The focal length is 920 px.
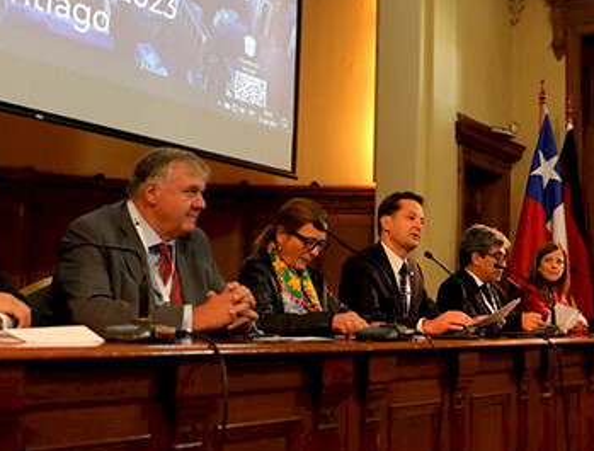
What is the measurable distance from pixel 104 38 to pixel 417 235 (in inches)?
61.2

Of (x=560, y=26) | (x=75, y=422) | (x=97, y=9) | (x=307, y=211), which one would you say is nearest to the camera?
(x=75, y=422)

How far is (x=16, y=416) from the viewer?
55.0 inches

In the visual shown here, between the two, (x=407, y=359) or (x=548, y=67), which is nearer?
(x=407, y=359)

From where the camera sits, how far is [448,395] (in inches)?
97.7

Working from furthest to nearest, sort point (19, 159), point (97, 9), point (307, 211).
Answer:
point (19, 159)
point (97, 9)
point (307, 211)

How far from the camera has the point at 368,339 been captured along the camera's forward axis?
7.59 feet

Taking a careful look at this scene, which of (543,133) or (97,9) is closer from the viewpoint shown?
(97,9)

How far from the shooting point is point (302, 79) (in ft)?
22.0

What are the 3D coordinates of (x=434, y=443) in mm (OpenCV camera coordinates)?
(365, 577, 2416)

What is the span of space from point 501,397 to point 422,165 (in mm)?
3522

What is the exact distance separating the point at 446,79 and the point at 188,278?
430 centimetres

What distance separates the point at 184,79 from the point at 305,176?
2.42 meters

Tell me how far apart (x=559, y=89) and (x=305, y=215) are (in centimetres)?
492

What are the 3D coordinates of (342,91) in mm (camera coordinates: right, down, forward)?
(332, -972, 6657)

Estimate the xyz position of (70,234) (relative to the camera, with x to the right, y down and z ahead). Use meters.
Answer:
(-0.58, 0.02, 2.33)

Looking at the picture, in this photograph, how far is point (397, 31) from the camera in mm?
6288

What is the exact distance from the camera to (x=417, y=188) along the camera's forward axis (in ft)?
19.9

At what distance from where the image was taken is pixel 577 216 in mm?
6980

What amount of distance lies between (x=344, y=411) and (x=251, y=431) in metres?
0.32

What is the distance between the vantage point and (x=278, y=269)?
307cm

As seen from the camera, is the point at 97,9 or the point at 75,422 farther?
the point at 97,9

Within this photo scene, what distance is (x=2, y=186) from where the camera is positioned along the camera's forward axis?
4823 mm
